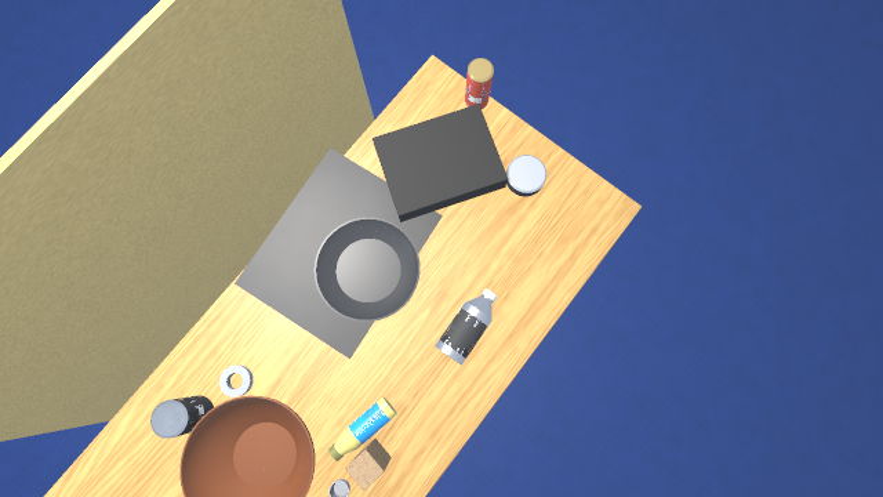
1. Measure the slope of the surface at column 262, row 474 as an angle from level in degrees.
0°.
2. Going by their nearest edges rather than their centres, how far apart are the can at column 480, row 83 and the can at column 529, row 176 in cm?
14.1 cm.
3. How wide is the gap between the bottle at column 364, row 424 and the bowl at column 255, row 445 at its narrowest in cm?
3.4 cm.
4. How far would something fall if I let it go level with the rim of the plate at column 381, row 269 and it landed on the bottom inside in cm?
2.2 cm.
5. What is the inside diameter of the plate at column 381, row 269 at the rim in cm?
20.9 cm.
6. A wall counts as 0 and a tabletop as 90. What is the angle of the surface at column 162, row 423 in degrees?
90°.
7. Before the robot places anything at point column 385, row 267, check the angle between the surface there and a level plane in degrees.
0°.
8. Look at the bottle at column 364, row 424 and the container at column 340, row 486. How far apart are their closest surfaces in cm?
3.4 cm.
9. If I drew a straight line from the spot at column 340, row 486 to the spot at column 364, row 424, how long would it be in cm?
13.6 cm.
